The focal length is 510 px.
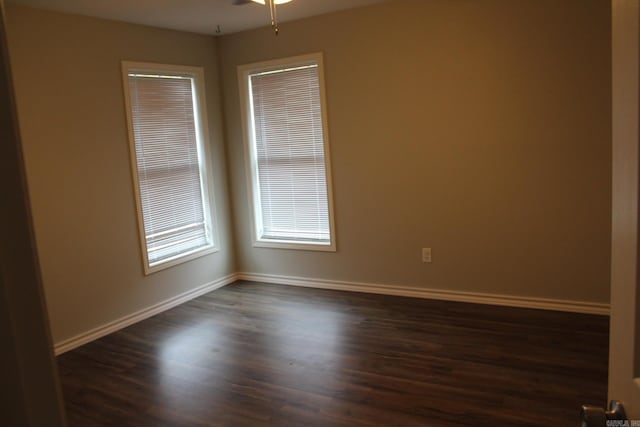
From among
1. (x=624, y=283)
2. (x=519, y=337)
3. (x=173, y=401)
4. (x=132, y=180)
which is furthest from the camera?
(x=132, y=180)

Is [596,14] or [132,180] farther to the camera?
[132,180]

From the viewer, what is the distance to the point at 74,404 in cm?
291

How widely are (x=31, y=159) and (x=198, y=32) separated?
6.49 ft

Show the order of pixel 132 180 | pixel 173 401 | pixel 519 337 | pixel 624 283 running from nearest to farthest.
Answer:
pixel 624 283 → pixel 173 401 → pixel 519 337 → pixel 132 180

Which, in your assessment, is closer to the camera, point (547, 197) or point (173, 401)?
point (173, 401)

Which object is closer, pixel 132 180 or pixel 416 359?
pixel 416 359

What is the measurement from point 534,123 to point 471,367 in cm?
184

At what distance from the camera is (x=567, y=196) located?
3.70 metres

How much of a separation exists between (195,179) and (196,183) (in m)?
0.04

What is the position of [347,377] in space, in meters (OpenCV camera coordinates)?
(0.16, 0.98, 3.02)

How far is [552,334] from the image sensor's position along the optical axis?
11.3 ft

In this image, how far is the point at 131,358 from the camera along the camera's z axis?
3500mm

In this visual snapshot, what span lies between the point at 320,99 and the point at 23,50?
7.48 feet

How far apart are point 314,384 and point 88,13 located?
3.05 meters

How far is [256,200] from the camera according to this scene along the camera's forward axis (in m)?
5.11

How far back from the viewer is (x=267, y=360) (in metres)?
3.33

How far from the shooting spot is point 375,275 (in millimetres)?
4566

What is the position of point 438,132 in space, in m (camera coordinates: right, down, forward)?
(0.95, -0.65, 4.05)

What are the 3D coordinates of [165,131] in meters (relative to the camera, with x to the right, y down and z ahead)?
(-1.36, -0.72, 4.46)

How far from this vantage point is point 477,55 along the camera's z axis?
150 inches

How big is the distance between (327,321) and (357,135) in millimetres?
1606

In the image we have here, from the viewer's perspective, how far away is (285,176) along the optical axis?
4.91 m
